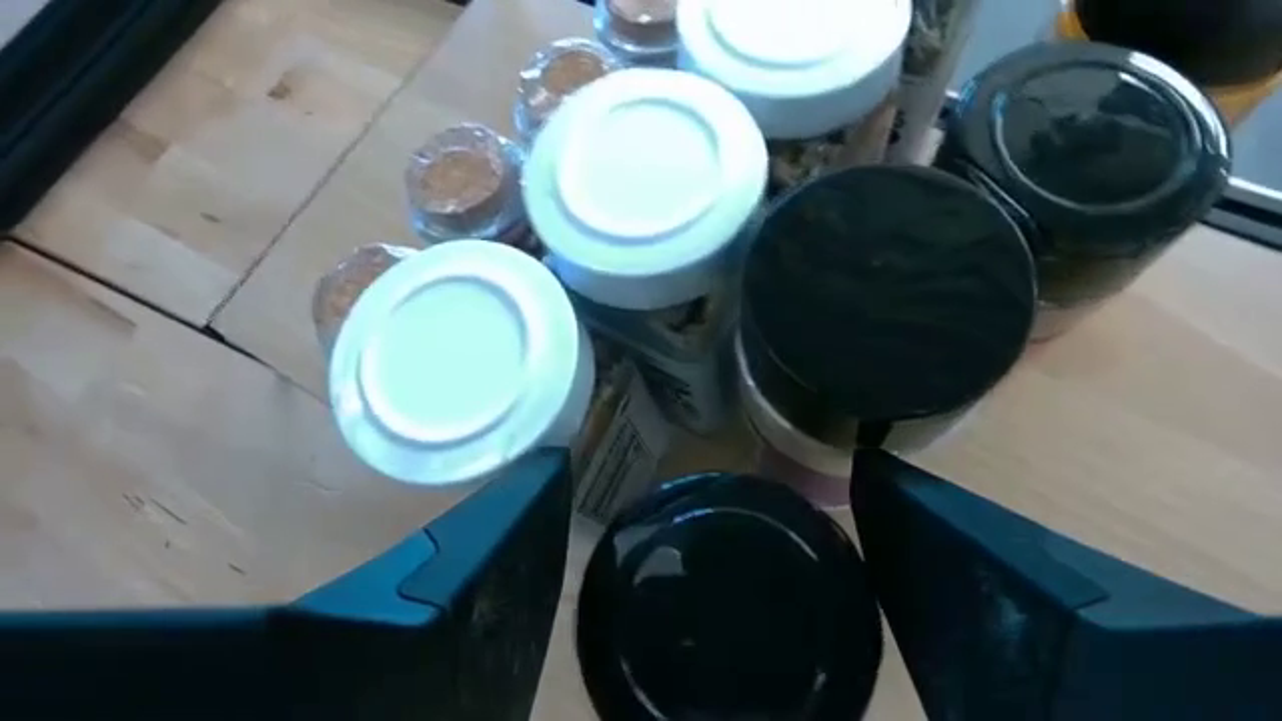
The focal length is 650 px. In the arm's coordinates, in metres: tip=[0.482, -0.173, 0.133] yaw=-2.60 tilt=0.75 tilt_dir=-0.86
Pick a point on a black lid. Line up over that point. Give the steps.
Black lid: at (728, 603)
Where the gripper would land: (712, 471)
Offset right in the image: about 0.002 m
Offset up in the image: about -0.021 m
Image right, in the arm's axes = (cos(yaw), sin(yaw)) = (cos(-2.60), sin(-2.60)) = (-0.857, -0.516)
Image up, in the arm's axes = (-sin(yaw), cos(yaw)) = (0.516, -0.857)
Move = offset right * image right + offset up * image up = 0.002 * (-0.857, -0.516) + (-0.021) * (0.516, -0.857) = (-0.013, 0.017) m
Goal = tip + move = (0.482, -0.173) + (-0.013, 0.017) = (0.469, -0.156) m
Length of the move = sqrt((-0.013)^2 + 0.017^2) = 0.021 m
Already lined up (within 0.02 m)? 0.021 >= 0.02, so no
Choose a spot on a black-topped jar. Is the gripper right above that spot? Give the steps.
Black-topped jar: at (1088, 137)
Where the gripper would land: (712, 471)
Offset right in the image: about 0.065 m
Offset up in the image: about 0.052 m
Image right, in the arm's axes = (cos(yaw), sin(yaw)) = (cos(-2.60), sin(-2.60)) = (-0.857, -0.516)
Image up, in the arm's axes = (-sin(yaw), cos(yaw)) = (0.516, -0.857)
Move = offset right * image right + offset up * image up = 0.065 * (-0.857, -0.516) + 0.052 * (0.516, -0.857) = (-0.029, -0.078) m
Goal = tip + move = (0.482, -0.173) + (-0.029, -0.078) = (0.453, -0.251) m
Length of the move = sqrt((-0.029)^2 + (-0.078)^2) = 0.083 m
Lined up (within 0.02 m)? 0.083 >= 0.02, so no
